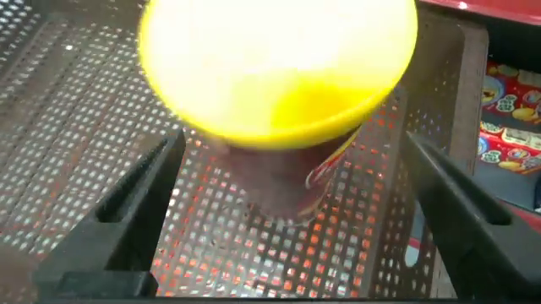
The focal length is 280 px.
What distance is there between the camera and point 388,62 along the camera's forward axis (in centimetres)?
7.7

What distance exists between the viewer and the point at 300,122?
0.243 feet

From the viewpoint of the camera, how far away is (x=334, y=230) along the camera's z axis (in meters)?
0.253

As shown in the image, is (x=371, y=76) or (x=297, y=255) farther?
(x=297, y=255)

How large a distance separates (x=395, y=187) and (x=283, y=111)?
0.215m

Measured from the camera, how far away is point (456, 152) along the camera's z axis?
0.206 meters

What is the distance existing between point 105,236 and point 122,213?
0.012 m

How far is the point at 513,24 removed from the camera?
8.05 inches

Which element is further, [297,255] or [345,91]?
[297,255]

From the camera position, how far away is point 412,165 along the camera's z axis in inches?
4.60

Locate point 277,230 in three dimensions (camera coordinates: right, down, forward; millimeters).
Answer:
(6, 70, 256)

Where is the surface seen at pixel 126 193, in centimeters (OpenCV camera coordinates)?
(-4.8, 1.3, 9.0)

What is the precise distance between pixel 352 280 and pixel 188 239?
0.501 ft

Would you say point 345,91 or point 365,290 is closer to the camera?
point 345,91

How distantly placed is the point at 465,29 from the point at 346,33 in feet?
0.674

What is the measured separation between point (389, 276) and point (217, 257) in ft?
0.489

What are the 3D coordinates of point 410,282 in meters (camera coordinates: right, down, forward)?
(0.102, 0.093, 0.201)

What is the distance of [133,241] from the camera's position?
8.0 cm

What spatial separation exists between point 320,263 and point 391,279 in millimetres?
59

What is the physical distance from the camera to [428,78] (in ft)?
0.854

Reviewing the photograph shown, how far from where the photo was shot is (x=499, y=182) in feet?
1.762
